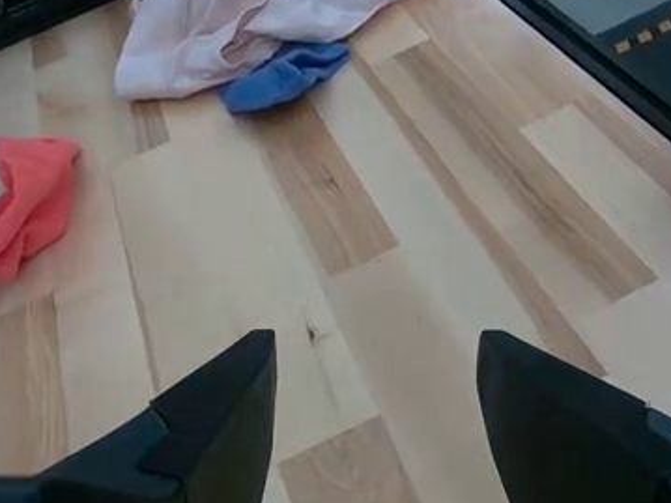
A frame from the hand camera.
what is distance between the point at (159, 163) and the point at (273, 296)
(in m) Return JSON.
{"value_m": 0.134}
what is distance between the point at (492, 386) and the point at (518, 174)
(in m) Return JSON.
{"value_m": 0.225}
what is distance between the point at (522, 453) and the point at (449, 380)
(in m) Return JSON.
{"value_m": 0.165}
